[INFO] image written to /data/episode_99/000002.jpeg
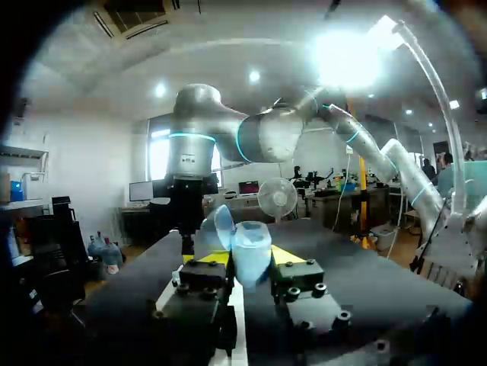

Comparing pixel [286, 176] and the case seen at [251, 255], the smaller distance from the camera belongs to the case seen at [251, 255].
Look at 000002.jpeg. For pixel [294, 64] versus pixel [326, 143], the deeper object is pixel [326, 143].
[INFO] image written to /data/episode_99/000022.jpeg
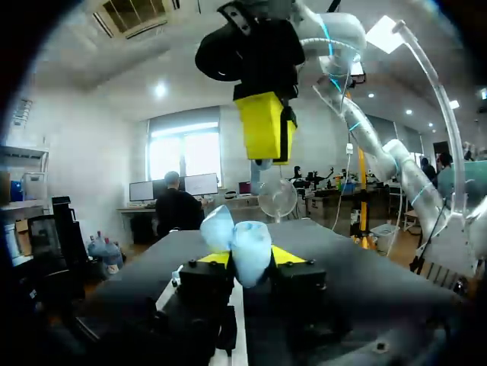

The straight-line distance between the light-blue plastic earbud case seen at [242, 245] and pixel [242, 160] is 2.81 meters.
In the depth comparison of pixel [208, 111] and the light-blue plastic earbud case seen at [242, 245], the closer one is the light-blue plastic earbud case seen at [242, 245].
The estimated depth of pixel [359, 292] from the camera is 0.18 meters.
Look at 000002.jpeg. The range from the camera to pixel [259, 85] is 2.31 meters.
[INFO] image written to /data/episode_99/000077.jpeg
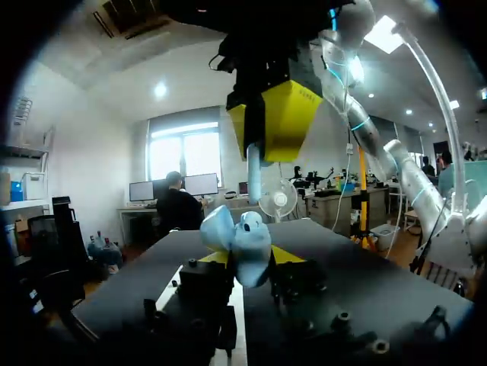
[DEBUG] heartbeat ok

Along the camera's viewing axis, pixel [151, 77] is 1.57 meters out.
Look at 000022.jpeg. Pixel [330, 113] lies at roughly 2.81 meters from the camera.
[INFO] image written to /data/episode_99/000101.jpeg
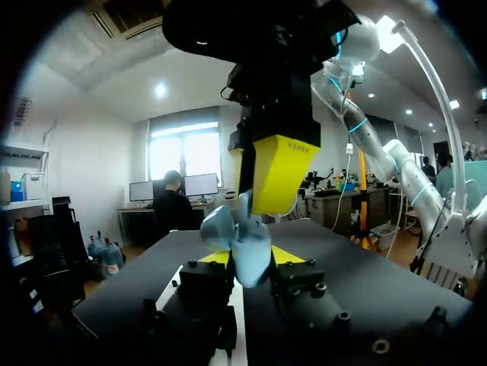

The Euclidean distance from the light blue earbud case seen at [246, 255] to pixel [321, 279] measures 0.04 meters.
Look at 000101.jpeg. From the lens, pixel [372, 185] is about 1.80 meters away.
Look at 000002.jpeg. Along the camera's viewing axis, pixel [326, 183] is 2.64 meters out.
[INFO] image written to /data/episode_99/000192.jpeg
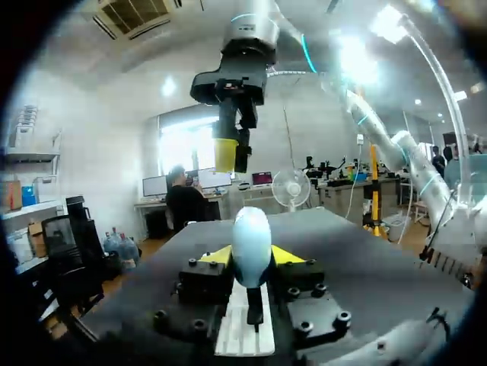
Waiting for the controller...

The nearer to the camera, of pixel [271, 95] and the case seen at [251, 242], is the case seen at [251, 242].
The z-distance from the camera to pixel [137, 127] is 2.47 meters.
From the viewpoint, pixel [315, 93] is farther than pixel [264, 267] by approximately 2.56 meters.
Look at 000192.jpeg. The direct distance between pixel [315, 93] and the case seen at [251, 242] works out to 3.45 meters.
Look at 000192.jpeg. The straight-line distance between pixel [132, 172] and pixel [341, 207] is 3.27 meters.
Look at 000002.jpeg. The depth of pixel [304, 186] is 1.82 meters.
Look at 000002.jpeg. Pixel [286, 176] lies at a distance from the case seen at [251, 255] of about 2.88 meters.
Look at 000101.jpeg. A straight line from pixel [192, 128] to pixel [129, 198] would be 1.82 meters long.
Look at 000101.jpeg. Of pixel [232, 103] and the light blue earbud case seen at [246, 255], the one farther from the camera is pixel [232, 103].
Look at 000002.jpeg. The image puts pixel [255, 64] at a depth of 1.81 meters.
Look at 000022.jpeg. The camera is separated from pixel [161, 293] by 0.23 meters.
